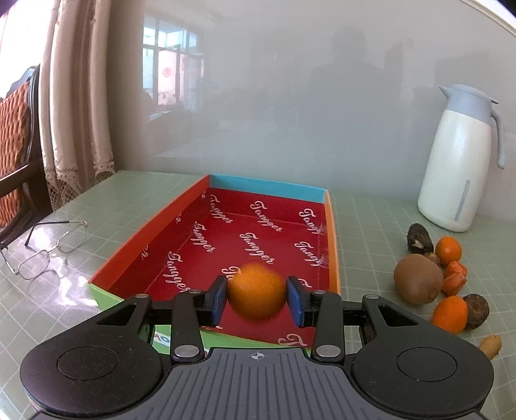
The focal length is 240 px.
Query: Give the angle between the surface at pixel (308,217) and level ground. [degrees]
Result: 86 degrees.
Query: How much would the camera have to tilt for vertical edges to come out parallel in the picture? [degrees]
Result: 27 degrees.
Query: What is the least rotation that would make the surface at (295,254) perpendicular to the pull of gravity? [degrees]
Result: 1 degree.
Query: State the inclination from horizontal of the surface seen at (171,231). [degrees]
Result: 87 degrees.
